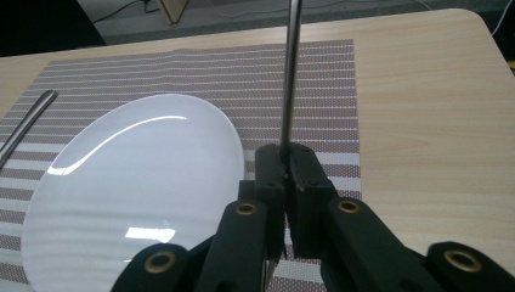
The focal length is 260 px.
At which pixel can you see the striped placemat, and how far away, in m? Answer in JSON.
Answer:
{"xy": [316, 67], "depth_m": 0.285}

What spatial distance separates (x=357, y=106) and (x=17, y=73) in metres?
0.498

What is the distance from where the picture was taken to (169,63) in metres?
0.341

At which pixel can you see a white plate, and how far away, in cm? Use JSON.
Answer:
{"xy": [133, 176], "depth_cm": 24.7}

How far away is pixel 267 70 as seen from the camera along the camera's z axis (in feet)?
0.978

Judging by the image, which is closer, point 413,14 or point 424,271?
point 424,271

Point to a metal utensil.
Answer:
(291,73)

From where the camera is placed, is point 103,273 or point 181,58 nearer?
point 103,273

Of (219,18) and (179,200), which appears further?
(219,18)

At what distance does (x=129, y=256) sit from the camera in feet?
0.680

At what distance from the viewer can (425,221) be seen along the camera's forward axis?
0.183m

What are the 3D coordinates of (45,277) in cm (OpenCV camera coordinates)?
(-16.2, 10.1, 20.1)

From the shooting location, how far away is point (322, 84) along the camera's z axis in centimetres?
27.0

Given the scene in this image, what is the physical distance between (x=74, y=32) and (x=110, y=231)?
1.512m

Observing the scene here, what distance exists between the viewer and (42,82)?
37.9 centimetres

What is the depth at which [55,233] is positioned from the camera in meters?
0.226

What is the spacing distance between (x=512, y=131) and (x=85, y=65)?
0.494 m

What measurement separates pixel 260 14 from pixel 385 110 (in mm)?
1439

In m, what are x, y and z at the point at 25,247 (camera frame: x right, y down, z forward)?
(-0.190, 0.083, 0.215)

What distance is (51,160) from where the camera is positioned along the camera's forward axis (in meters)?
0.288
